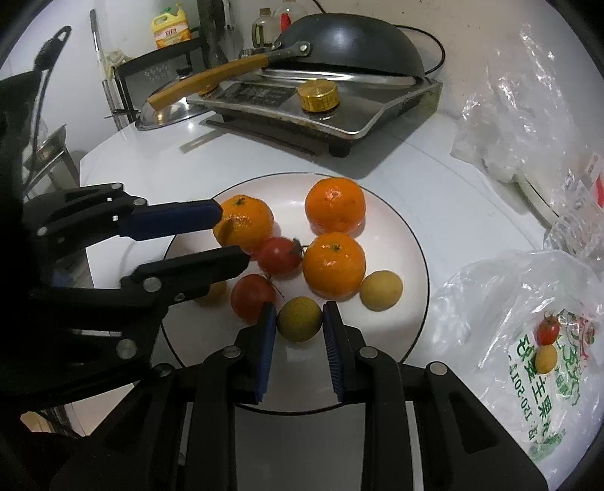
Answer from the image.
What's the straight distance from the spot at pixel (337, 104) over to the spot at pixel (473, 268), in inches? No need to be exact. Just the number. 8
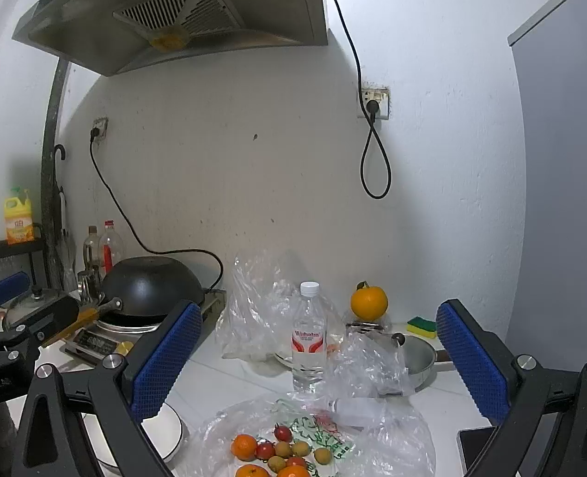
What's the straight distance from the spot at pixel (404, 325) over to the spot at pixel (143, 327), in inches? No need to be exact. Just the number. 27
